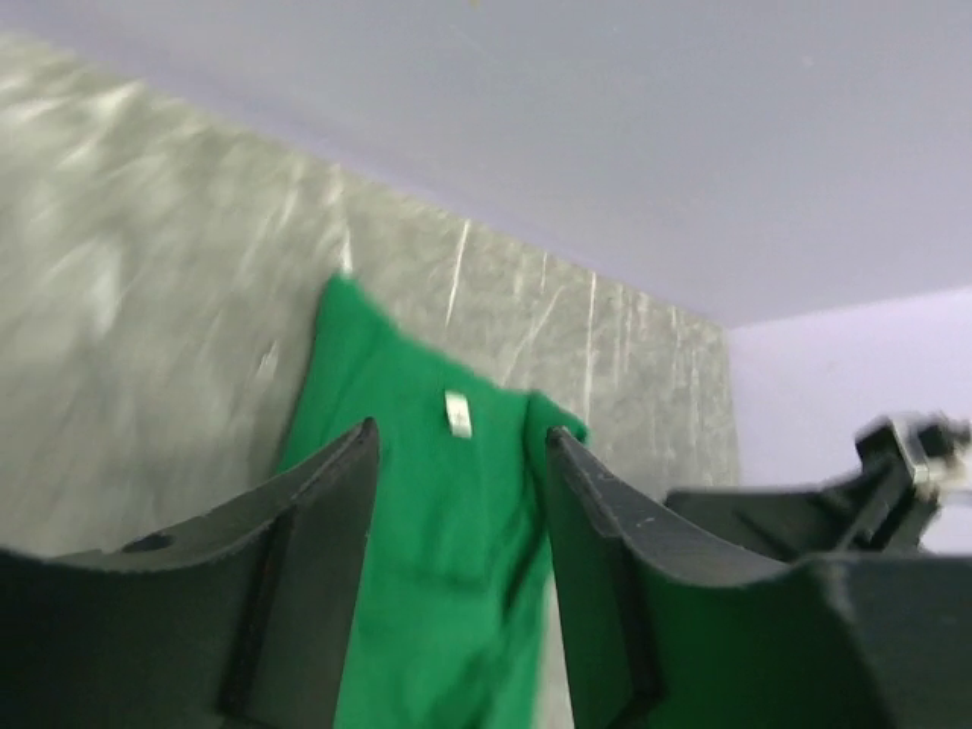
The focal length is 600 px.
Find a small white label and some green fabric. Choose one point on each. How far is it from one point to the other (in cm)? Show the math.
Small white label: at (457, 406), depth ≈ 30.2 cm
Green fabric: at (447, 637), depth ≈ 27.2 cm
Gap across the image ≈ 10.4 cm
Depth gap = 30.2 − 27.2 = 3.0 cm
Straight-line distance = √(gap across the image² + depth gap²) = √(10.4² + 3.0²) = 10.8 cm
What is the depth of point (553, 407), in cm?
36.2
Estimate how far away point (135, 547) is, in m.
0.073
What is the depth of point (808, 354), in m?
0.681
